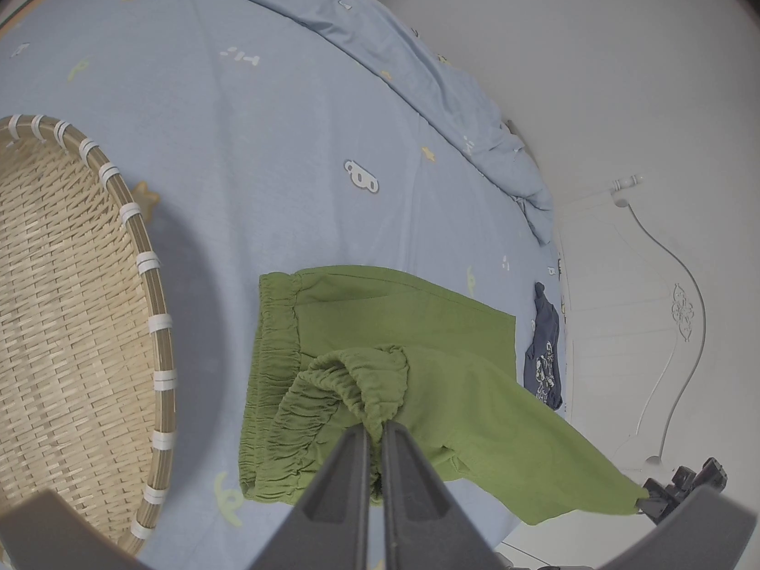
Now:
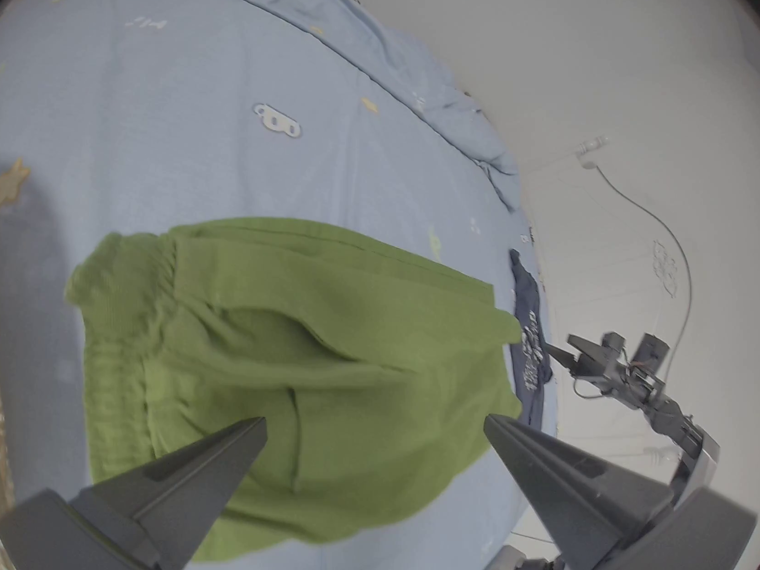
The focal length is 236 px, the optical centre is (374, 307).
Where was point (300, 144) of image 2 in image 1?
[378, 199]
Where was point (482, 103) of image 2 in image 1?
[524, 131]
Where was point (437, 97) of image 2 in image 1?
[485, 140]
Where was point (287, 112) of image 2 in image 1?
[368, 169]
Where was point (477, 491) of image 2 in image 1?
[479, 492]
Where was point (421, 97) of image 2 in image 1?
[471, 141]
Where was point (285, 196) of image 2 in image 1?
[369, 245]
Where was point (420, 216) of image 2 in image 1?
[461, 258]
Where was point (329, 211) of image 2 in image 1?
[397, 257]
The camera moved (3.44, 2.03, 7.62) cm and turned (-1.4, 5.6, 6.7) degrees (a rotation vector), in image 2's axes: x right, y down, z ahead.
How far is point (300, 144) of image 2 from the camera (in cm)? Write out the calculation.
In image 1: (378, 199)
Lens distortion: too large to triangulate
Depth by eye ≈ 19.7 cm
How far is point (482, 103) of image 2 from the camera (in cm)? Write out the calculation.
In image 1: (524, 131)
Lens distortion: too large to triangulate
Depth by eye ≈ 111.3 cm
